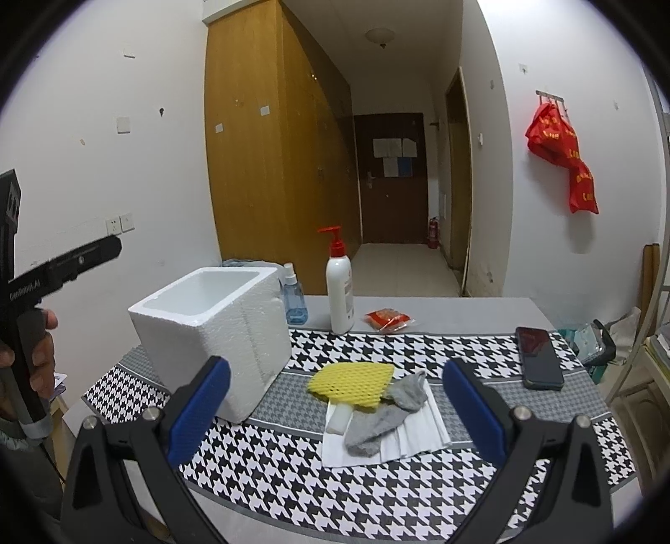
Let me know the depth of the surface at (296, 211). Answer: about 161.0cm
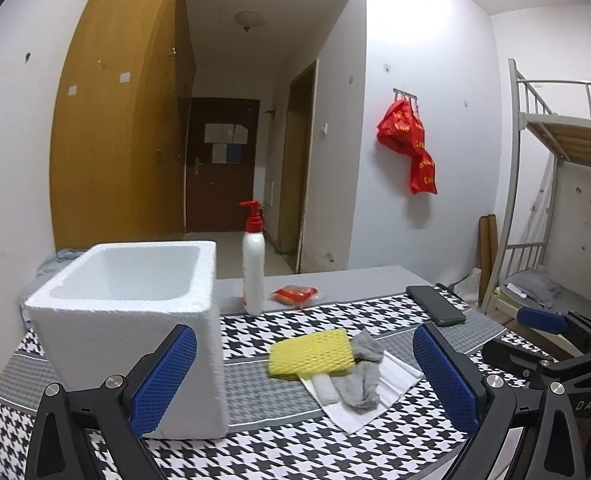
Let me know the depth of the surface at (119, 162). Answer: about 112.2cm
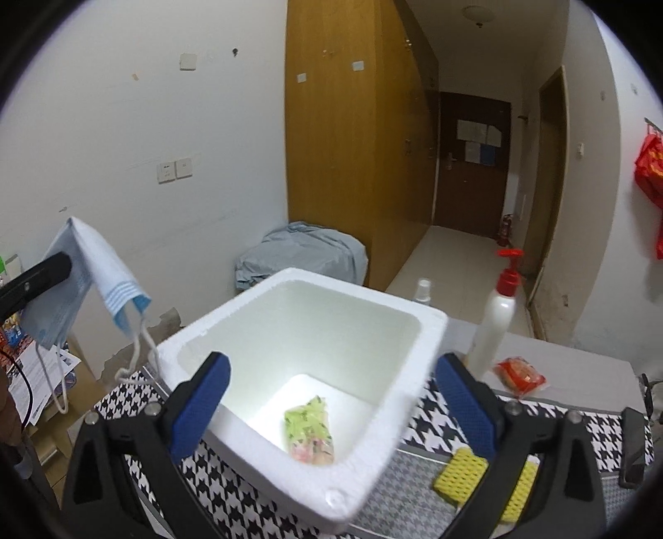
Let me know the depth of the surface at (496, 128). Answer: about 244.3cm
